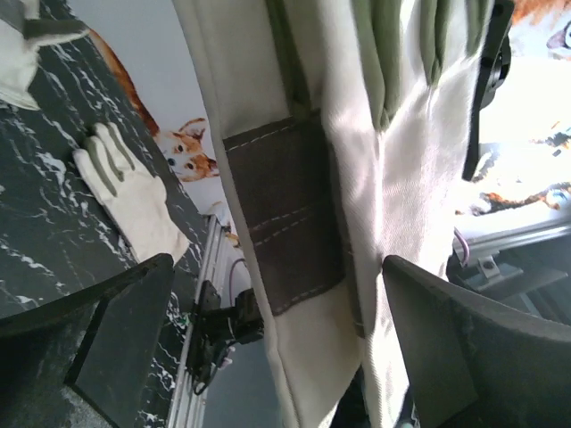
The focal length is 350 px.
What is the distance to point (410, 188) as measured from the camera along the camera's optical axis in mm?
156

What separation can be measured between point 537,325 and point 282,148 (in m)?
0.082

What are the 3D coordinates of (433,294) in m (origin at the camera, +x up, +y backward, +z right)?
(-0.022, -0.099, 0.044)

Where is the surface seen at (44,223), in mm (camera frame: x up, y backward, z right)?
(-7, -392, -266)

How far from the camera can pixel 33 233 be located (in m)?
0.376

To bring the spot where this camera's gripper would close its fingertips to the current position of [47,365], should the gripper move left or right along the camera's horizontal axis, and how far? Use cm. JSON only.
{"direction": "left", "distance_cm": 4.6}

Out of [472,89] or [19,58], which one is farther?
[19,58]

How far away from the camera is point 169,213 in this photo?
0.673 m

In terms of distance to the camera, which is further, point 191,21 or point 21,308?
point 21,308

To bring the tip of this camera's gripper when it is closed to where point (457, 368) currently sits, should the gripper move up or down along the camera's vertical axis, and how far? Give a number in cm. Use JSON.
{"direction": "down", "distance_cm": 1.9}

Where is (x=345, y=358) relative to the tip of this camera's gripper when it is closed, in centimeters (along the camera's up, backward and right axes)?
(-4.4, -0.4, 3.0)

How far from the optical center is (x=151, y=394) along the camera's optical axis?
487 mm

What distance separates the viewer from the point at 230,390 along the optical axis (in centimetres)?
71.4

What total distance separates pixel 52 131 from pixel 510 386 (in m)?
0.520

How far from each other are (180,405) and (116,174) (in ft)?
1.221

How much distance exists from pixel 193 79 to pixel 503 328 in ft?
2.369

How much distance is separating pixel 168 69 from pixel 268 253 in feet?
2.181

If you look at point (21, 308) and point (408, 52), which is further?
point (21, 308)

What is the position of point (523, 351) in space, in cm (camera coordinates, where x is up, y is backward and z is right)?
(-2.5, -6.3, 4.4)

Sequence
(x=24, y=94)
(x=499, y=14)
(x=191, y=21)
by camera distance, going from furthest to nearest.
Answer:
(x=24, y=94) → (x=499, y=14) → (x=191, y=21)

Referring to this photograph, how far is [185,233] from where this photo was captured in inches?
28.10

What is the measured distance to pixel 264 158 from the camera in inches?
4.50

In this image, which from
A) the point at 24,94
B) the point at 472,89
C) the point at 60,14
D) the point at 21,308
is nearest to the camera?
the point at 472,89

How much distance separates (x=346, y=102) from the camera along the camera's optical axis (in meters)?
0.107

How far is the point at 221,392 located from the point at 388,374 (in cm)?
61.6

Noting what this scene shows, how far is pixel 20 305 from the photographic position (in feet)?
1.113

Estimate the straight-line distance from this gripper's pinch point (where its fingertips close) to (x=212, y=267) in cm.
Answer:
66.8
